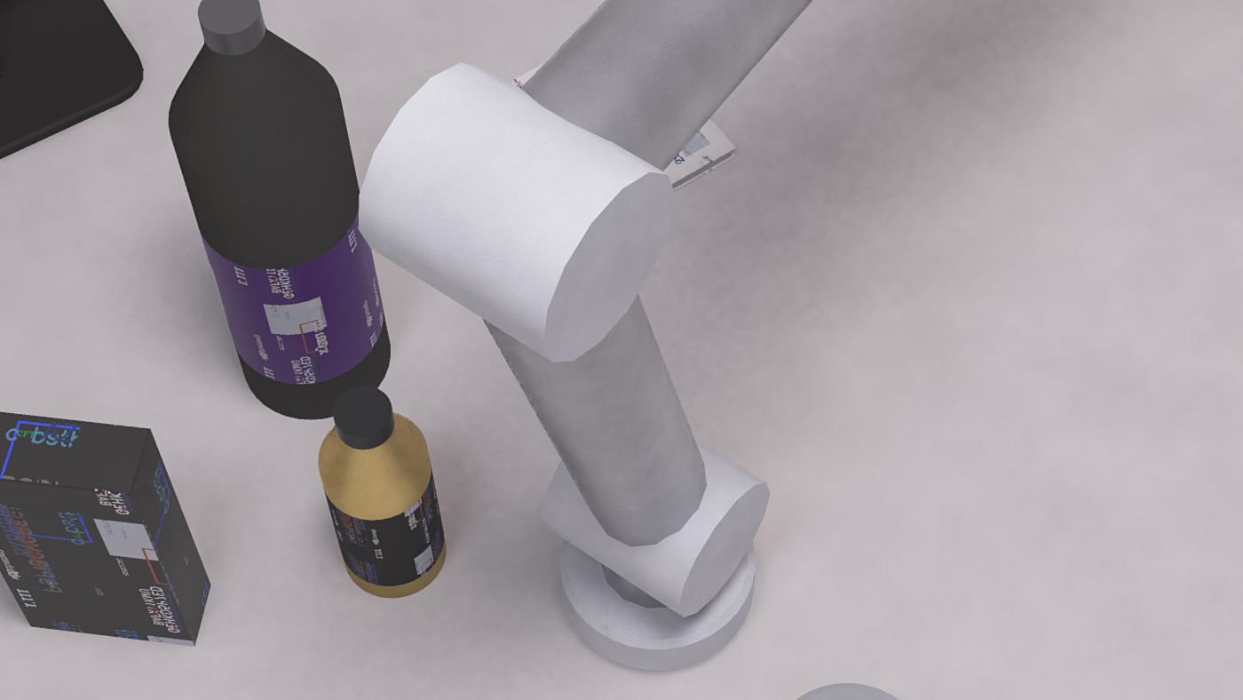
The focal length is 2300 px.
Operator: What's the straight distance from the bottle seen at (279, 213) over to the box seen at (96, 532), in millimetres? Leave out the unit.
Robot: 185
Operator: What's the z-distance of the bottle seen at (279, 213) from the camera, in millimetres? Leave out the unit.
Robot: 1169
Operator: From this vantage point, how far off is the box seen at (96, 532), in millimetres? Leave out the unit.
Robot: 1158
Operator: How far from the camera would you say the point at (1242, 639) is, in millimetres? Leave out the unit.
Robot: 1252
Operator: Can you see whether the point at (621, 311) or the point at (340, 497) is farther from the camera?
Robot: point at (340, 497)
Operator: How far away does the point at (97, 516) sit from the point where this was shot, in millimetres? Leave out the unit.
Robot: 1143
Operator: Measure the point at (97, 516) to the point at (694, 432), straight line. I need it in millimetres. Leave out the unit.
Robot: 358
